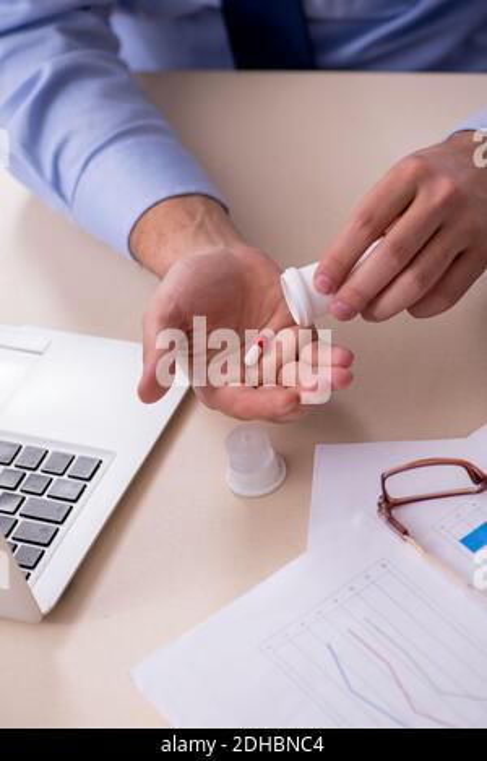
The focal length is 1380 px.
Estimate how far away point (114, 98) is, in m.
0.944
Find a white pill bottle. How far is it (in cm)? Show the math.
Pixel: (307, 292)
Edges: (289, 309), (380, 237)
Size in pixels = sqrt((380 - 289)**2 + (309 - 237)**2) = 116 px
Actual size ~ 6.2 cm
Distance from the camera = focal length * actual size / size in pixels = 1380 * 6.2 / 116 = 73.8 cm
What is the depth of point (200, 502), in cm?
74.1
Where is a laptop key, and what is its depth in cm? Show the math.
Pixel: (46, 510)
Edges: (23, 507), (70, 511)
Size in pixels = sqrt((70 - 23)**2 + (511 - 507)**2) = 47 px
Actual size ~ 2.5 cm
Distance from the camera = focal length * actual size / size in pixels = 1380 * 2.5 / 47 = 73.4 cm
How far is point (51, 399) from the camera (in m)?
0.807
